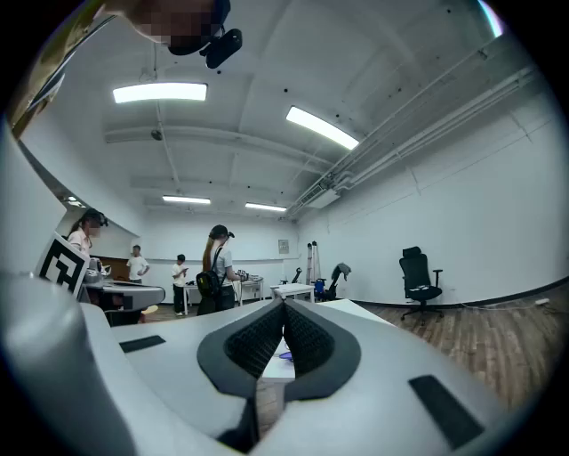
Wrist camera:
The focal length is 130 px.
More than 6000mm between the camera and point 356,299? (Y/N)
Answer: N
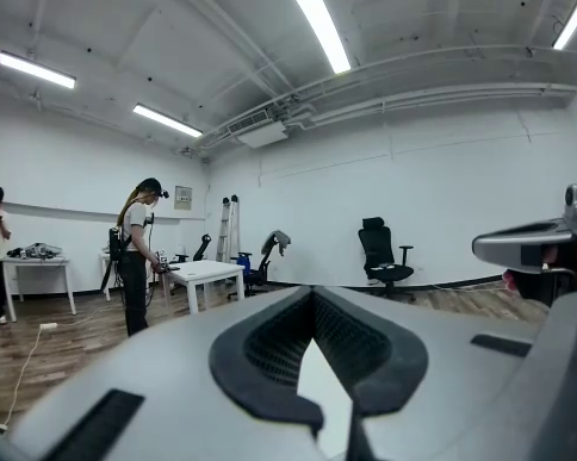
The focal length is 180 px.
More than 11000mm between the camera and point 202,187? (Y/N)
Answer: N
